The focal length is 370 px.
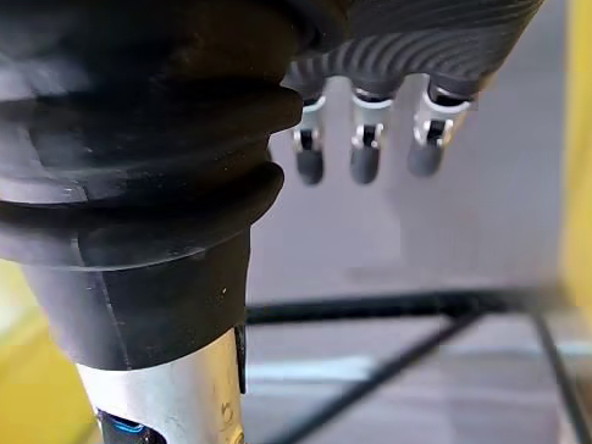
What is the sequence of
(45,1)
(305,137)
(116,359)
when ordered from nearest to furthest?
(45,1) → (116,359) → (305,137)

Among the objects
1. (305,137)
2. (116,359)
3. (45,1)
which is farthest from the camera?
(305,137)

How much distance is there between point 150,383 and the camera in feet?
0.237

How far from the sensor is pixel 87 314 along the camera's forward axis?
0.065 m

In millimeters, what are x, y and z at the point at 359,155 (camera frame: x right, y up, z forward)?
(36, 37, 205)

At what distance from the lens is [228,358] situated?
0.261ft

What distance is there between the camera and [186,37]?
0.157 ft

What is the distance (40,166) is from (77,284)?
21 mm

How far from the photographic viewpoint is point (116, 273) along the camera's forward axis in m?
0.063

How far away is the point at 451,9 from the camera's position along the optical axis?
8.0 cm

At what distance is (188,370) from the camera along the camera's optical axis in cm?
7.3

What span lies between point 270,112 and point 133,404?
62mm

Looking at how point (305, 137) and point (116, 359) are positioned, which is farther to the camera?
point (305, 137)

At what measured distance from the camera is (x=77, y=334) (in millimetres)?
67

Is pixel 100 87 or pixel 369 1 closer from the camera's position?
pixel 100 87

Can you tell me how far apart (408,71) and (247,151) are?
0.062 m

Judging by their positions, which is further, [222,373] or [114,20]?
[222,373]

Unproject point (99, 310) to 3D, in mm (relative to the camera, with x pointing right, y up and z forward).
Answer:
(-34, -15, 65)

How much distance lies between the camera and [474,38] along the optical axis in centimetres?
8.8

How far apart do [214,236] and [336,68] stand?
64mm

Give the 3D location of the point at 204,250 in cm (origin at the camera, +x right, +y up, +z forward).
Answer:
(-1.6, -0.5, 6.6)

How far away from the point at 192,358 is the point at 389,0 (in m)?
0.082
